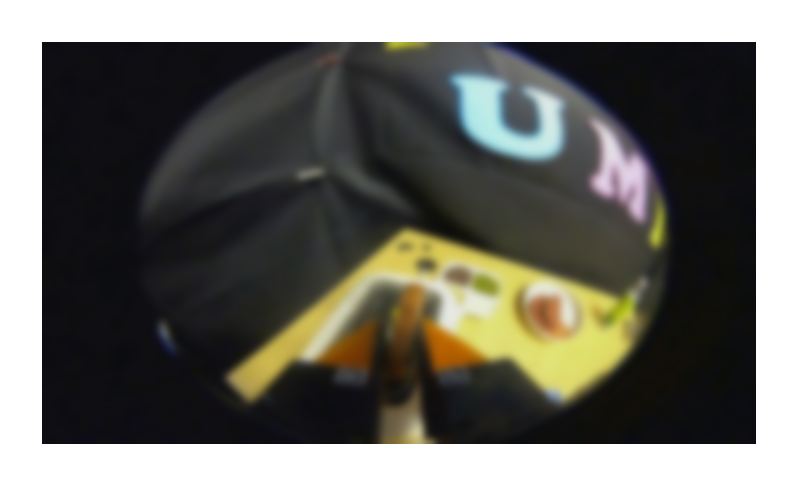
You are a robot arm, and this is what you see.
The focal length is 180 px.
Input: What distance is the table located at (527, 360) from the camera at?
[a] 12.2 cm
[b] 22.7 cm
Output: [b] 22.7 cm
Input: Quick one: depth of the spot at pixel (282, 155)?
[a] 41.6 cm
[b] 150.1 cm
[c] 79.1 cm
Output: [a] 41.6 cm
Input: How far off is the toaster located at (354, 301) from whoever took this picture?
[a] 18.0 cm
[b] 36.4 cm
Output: [a] 18.0 cm
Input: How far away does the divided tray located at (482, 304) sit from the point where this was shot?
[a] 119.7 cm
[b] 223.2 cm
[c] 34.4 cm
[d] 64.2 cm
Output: [c] 34.4 cm
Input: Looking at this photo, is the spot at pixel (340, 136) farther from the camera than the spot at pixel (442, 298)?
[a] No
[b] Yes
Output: [b] Yes
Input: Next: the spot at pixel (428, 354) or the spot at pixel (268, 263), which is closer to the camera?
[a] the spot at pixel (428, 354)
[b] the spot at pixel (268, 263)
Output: [a] the spot at pixel (428, 354)
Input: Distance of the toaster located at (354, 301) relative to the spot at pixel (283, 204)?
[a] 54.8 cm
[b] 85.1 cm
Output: [a] 54.8 cm
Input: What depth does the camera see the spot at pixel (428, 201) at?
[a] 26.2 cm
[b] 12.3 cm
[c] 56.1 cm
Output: [c] 56.1 cm
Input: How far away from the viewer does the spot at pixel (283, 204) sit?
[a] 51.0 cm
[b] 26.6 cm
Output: [a] 51.0 cm
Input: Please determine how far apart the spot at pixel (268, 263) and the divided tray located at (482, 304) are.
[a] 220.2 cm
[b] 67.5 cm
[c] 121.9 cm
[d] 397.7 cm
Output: [b] 67.5 cm
